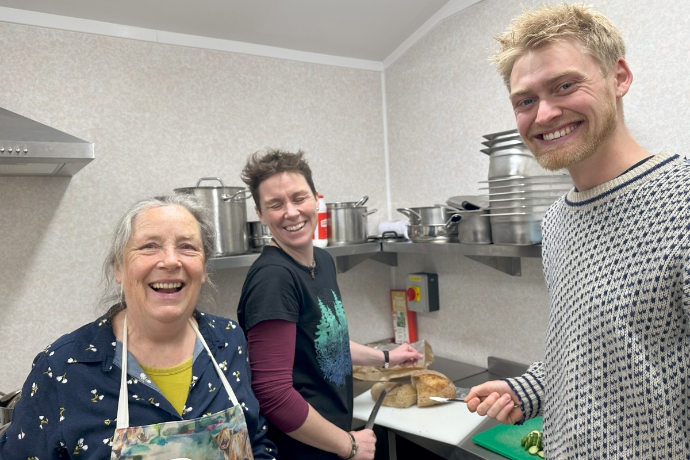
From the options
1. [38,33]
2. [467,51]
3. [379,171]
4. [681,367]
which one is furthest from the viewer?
[379,171]

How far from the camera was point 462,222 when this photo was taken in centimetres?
170

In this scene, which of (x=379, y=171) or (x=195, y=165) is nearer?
(x=195, y=165)

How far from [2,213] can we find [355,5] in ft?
4.99

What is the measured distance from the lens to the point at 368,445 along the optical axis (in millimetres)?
1352

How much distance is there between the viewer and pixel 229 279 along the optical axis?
80.4 inches

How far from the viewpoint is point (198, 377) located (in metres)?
1.04

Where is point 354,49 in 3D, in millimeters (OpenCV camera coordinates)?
(46, -871, 2291)

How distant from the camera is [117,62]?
1.81 metres

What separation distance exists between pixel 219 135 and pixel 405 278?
1.14m

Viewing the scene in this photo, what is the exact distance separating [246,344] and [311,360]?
0.60 ft

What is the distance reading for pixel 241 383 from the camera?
1.11 m

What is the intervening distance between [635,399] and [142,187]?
5.63ft

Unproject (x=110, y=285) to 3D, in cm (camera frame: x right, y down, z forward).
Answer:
(-61, 14, 123)

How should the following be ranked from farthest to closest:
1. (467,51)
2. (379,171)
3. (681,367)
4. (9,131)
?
1. (379,171)
2. (467,51)
3. (9,131)
4. (681,367)

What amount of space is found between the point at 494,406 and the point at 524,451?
465 millimetres

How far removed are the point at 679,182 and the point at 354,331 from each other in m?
1.77

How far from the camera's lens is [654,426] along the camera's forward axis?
73cm

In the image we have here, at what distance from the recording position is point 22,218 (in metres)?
1.64

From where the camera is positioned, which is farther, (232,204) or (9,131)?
(232,204)

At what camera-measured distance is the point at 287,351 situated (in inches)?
46.8

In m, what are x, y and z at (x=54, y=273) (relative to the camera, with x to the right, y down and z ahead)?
(-1.03, 0.16, 1.69)

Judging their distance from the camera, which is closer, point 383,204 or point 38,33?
point 38,33
